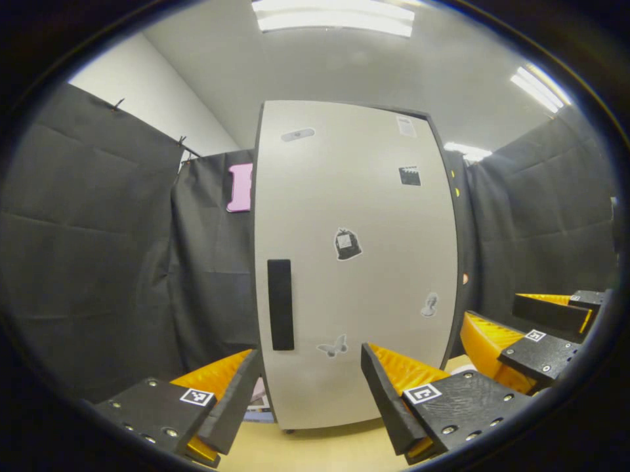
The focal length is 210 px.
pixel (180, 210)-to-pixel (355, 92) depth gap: 1.0 m
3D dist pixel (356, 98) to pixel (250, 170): 2.1 m
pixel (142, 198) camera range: 0.9 m
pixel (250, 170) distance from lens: 1.2 m
